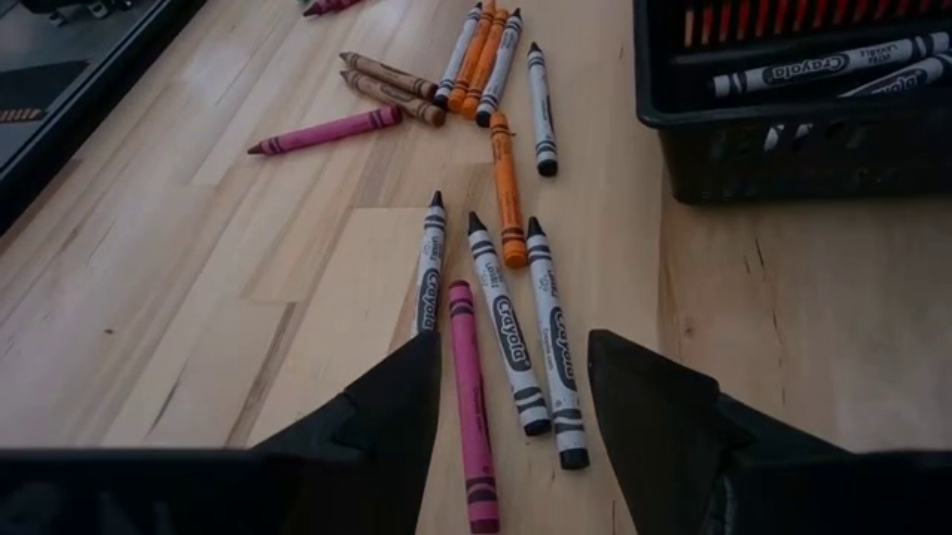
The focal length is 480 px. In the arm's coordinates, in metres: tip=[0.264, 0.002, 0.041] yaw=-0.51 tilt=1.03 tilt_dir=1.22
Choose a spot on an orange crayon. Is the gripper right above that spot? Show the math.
Orange crayon: at (507, 187)
Spot straight below the gripper: (549, 422)
Gap right in the image: about -0.008 m
Gap up in the image: about 0.095 m
Image right, in the arm's axes = (cos(yaw), sin(yaw)) = (cos(-0.51), sin(-0.51)) = (0.873, -0.488)
Image up, in the arm's axes = (-sin(yaw), cos(yaw)) = (0.488, 0.873)
Move = gap right * image right + gap up * image up = -0.008 * (0.873, -0.488) + 0.095 * (0.488, 0.873) = (0.039, 0.087) m
Target = tip + move = (0.264, 0.002) + (0.039, 0.087) = (0.303, 0.089) m
Distance to move = sqrt(0.039^2 + 0.087^2) = 0.095 m
Lined up (within 0.02 m)? 0.095 >= 0.02, so no
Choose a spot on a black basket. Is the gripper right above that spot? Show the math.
Black basket: at (873, 147)
Spot straight below the gripper: (549, 422)
Gap right in the image: about 0.100 m
Gap up in the image: about 0.056 m
Image right, in the arm's axes = (cos(yaw), sin(yaw)) = (cos(-0.51), sin(-0.51)) = (0.873, -0.488)
Image up, in the arm's axes = (-sin(yaw), cos(yaw)) = (0.488, 0.873)
Move = gap right * image right + gap up * image up = 0.100 * (0.873, -0.488) + 0.056 * (0.488, 0.873) = (0.115, 0.000) m
Target = tip + move = (0.264, 0.002) + (0.115, 0.000) = (0.379, 0.002) m
Distance to move = sqrt(0.115^2 + 0.000^2) = 0.115 m
Lined up (within 0.02 m)? 0.115 >= 0.02, so no
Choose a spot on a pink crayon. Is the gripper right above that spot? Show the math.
Pink crayon: at (381, 118)
Spot straight below the gripper: (549, 422)
Gap right in the image: about -0.072 m
Gap up in the image: about 0.163 m
Image right, in the arm's axes = (cos(yaw), sin(yaw)) = (cos(-0.51), sin(-0.51)) = (0.873, -0.488)
Image up, in the arm's axes = (-sin(yaw), cos(yaw)) = (0.488, 0.873)
Move = gap right * image right + gap up * image up = -0.072 * (0.873, -0.488) + 0.163 * (0.488, 0.873) = (0.017, 0.177) m
Target = tip + move = (0.264, 0.002) + (0.017, 0.177) = (0.281, 0.179) m
Distance to move = sqrt(0.017^2 + 0.177^2) = 0.178 m
Lined up (within 0.02 m)? 0.178 >= 0.02, so no
